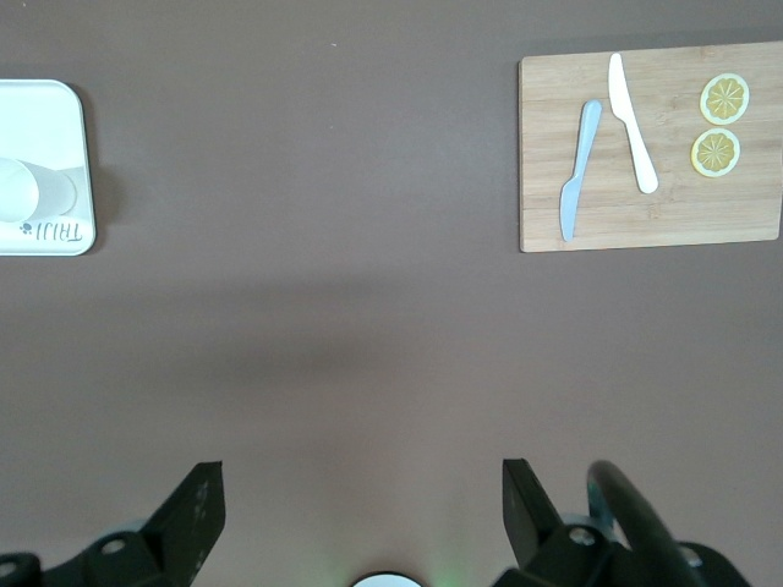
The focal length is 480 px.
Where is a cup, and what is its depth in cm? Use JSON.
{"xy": [18, 190], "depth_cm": 61.1}
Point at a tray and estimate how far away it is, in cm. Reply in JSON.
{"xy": [49, 121], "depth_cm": 60.1}
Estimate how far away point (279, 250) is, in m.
0.63
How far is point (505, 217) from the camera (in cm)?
61.9
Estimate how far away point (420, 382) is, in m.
0.66
